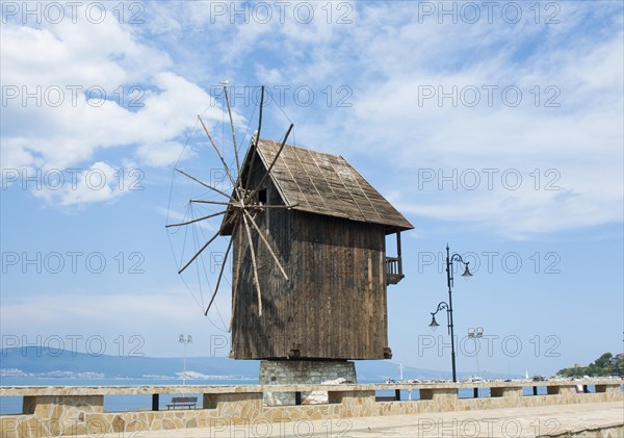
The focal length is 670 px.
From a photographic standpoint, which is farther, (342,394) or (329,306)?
(329,306)

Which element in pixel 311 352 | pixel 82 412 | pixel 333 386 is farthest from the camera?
pixel 311 352

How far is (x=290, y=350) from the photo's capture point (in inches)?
973

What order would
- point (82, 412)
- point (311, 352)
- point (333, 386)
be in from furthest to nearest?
point (311, 352) → point (333, 386) → point (82, 412)

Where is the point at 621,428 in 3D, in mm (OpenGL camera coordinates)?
(6322, -4271, -13609)

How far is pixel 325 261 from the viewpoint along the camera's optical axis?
25.9m

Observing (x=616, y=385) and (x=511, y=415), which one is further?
(x=616, y=385)

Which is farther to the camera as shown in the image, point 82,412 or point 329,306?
point 329,306

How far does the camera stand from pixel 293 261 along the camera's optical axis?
994 inches

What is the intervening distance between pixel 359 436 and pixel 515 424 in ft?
12.7

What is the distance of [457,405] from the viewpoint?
1892cm

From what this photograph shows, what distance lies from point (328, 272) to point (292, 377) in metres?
4.28

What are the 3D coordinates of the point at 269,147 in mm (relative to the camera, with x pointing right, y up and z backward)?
(-1789, 3049, -28297)

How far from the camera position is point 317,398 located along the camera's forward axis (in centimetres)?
2559

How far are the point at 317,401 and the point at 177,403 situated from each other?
533cm

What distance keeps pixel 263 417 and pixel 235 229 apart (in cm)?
1467

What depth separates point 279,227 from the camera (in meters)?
26.2

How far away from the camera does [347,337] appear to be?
2606cm

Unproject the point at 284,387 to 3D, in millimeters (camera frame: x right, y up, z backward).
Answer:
(-636, -3887, -15367)

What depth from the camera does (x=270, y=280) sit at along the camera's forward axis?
26.0m

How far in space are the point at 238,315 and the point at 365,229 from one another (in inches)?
252

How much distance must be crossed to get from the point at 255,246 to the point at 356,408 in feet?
40.3

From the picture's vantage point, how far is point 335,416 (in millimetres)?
15742
